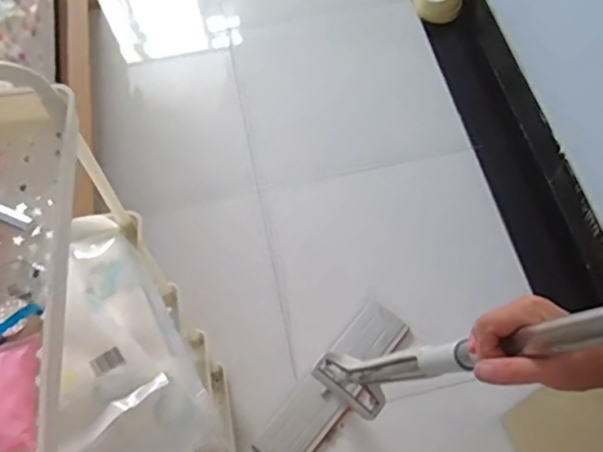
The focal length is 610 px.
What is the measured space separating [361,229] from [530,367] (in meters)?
1.266

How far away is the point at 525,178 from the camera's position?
186.6cm

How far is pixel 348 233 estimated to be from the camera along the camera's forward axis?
170.4cm

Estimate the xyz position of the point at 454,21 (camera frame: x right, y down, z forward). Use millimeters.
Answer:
(535, -707, 2033)

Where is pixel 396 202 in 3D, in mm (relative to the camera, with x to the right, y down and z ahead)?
(274, -67, 1698)

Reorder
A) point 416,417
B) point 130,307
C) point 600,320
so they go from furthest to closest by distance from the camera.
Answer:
point 416,417 > point 130,307 > point 600,320

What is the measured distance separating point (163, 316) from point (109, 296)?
0.197 ft

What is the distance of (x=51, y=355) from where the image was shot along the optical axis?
0.439 metres

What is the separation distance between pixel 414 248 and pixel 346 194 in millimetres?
243

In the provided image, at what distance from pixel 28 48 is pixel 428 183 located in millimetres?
1043

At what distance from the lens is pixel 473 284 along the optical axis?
1640mm

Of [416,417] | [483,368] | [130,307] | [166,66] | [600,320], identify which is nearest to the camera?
[600,320]

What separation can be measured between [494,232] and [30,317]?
1.382 metres

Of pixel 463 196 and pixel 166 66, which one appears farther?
pixel 166 66

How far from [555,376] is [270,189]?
4.274ft

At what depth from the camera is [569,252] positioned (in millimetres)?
1847

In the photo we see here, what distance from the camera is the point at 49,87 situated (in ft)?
1.725

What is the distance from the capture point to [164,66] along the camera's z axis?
7.601 ft

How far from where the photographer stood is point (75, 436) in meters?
0.561

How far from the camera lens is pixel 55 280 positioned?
471mm

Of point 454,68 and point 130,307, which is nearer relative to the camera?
point 130,307

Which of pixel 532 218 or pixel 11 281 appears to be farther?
pixel 532 218

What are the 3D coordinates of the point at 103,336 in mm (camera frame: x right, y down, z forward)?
(-191, 106, 610)
